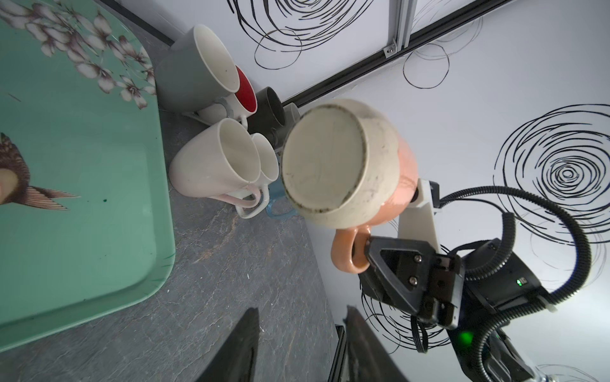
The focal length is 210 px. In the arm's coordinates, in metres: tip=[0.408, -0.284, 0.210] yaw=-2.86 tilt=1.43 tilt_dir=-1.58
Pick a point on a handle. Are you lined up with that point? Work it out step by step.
Handle: at (350, 261)
Where the gripper would land, going straight down: (66, 357)
Gap right in the image ≈ 0.073 m
Gap up in the image ≈ 0.057 m
Image right, in the arm's axes = (cos(yaw), sin(yaw)) = (cos(-2.86), sin(-2.86)) = (-0.961, -0.278)
Image up, in the arm's axes = (-sin(yaw), cos(yaw)) = (0.278, -0.961)
Move = gap right × image right + gap up × image up = 0.073 × (-0.961, -0.278) + 0.057 × (0.278, -0.961) = (-0.054, -0.075) m
New position = tip + move = (0.408, -0.284) + (-0.054, -0.075) = (0.354, -0.359) m
Distance to move = √((-0.054)² + (-0.075)²) = 0.092 m
Lined up (within 0.02 m)? 0.092 ≥ 0.02, so no
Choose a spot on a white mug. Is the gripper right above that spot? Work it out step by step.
White mug: at (214, 166)
Where the gripper would land, going straight down: (66, 357)
Gap right in the image ≈ 0.001 m
Gap up in the image ≈ 0.167 m
Image right, in the arm's axes = (cos(yaw), sin(yaw)) = (cos(-2.86), sin(-2.86)) = (-0.961, -0.278)
Image up, in the arm's axes = (-sin(yaw), cos(yaw)) = (0.278, -0.961)
Move = gap right × image right + gap up × image up = 0.001 × (-0.961, -0.278) + 0.167 × (0.278, -0.961) = (0.045, -0.161) m
New position = tip + move = (0.408, -0.284) + (0.045, -0.161) = (0.453, -0.445) m
Distance to move = √(0.045² + (-0.161)²) = 0.167 m
Lined up (within 0.02 m)? 0.167 ≥ 0.02, so no
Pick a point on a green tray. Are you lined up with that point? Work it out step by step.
Green tray: at (87, 250)
Where the gripper would land, going straight down: (66, 357)
Gap right in the image ≈ -0.032 m (as if seen from straight overhead; perspective puts the point's pixel right of the landing spot)
Gap up in the image ≈ 0.068 m
Image right, in the arm's axes = (cos(yaw), sin(yaw)) = (cos(-2.86), sin(-2.86)) = (-0.961, -0.278)
Image up, in the arm's axes = (-sin(yaw), cos(yaw)) = (0.278, -0.961)
Move = gap right × image right + gap up × image up = -0.032 × (-0.961, -0.278) + 0.068 × (0.278, -0.961) = (0.050, -0.056) m
New position = tip + move = (0.408, -0.284) + (0.050, -0.056) = (0.458, -0.340) m
Distance to move = √(0.050² + (-0.056)²) = 0.075 m
Lined up (within 0.02 m)? 0.075 ≥ 0.02, so no
